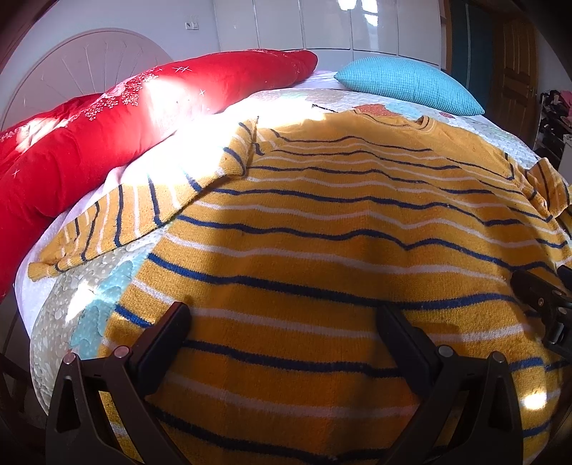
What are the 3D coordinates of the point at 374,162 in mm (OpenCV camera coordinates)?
(85, -71, 187)

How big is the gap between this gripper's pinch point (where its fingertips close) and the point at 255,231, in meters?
0.044

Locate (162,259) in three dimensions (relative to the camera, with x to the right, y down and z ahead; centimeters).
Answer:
(-8.0, 1.4, 12.8)

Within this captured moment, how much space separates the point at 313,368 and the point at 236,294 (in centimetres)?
5.4

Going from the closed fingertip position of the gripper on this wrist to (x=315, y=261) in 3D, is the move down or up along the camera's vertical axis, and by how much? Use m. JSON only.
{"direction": "up", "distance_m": 0.022}

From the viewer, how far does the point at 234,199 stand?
17.1 cm

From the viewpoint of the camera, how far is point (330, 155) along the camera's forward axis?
211mm

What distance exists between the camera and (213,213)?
0.525ft

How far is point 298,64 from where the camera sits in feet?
2.263

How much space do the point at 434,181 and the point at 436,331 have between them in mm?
147

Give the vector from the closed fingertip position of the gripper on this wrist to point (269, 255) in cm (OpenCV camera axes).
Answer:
(-0.9, -2.5, -0.6)

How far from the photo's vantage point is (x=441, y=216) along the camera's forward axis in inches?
4.93

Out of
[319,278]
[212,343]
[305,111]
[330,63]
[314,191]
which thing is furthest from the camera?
[330,63]

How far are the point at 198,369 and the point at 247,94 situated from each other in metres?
0.635

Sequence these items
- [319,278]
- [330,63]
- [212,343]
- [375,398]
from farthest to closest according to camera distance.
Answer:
[330,63] → [319,278] → [212,343] → [375,398]

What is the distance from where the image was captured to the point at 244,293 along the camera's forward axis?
11.0 centimetres

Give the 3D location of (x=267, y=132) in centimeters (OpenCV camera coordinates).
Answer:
(-2.2, -13.8, 26.4)

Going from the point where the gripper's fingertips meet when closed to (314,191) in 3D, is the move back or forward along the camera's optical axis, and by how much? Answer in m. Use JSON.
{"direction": "forward", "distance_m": 0.035}

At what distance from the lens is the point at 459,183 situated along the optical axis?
160mm

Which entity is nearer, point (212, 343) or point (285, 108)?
point (212, 343)

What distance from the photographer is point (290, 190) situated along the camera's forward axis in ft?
0.556

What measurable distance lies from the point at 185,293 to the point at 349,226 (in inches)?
4.18

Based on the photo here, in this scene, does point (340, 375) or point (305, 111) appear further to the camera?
point (305, 111)

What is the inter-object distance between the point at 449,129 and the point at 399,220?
0.286 meters

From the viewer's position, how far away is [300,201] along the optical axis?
0.159 meters

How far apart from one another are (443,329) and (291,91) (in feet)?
1.958

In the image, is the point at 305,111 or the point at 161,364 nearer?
the point at 161,364
